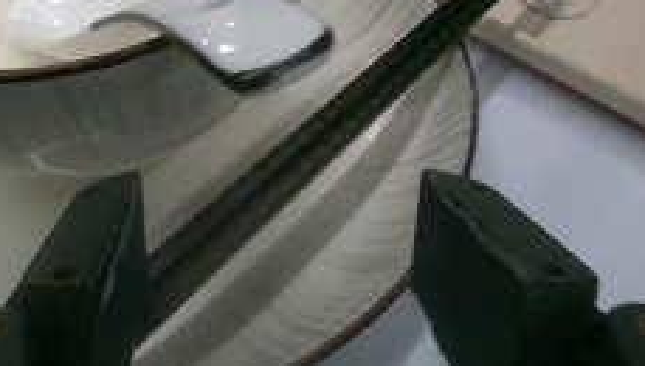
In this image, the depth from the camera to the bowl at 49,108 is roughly 10.4 centimeters.
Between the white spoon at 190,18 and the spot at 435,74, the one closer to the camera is the white spoon at 190,18.
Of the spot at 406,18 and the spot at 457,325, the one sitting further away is the spot at 406,18.
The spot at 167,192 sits 16.5 centimeters from the camera.
